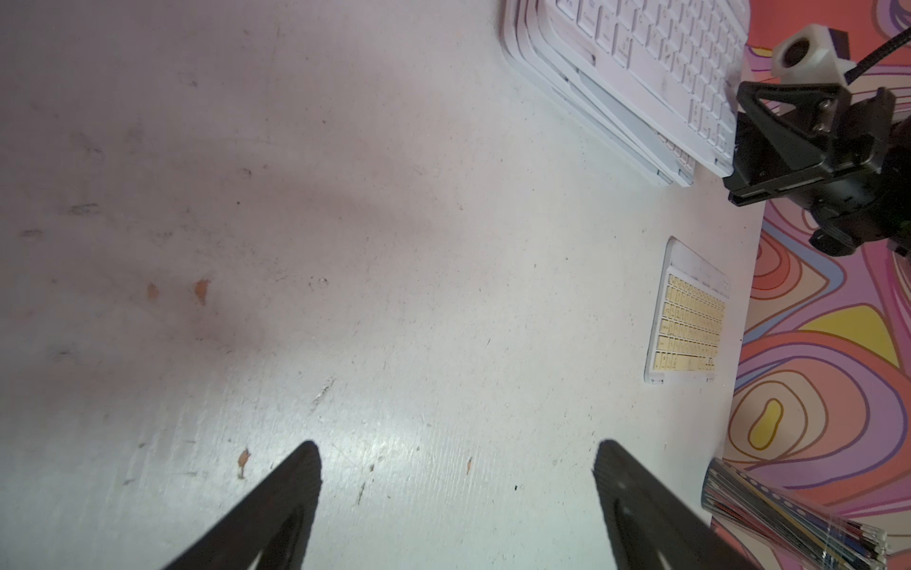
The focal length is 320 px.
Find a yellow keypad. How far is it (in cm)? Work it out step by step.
Position in the image: (690, 326)
Endpoints: (679, 372), (699, 256)
Size in pixels = √((699 − 679)² + (372 − 256)²) = 118 px
True size ≈ 13.7 cm
Depth = focal length × true size ÷ size in pixels = 320 × 13.7 ÷ 118 = 37.2 cm
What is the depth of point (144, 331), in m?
0.100
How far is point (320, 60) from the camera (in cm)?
12.3
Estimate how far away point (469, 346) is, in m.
0.184
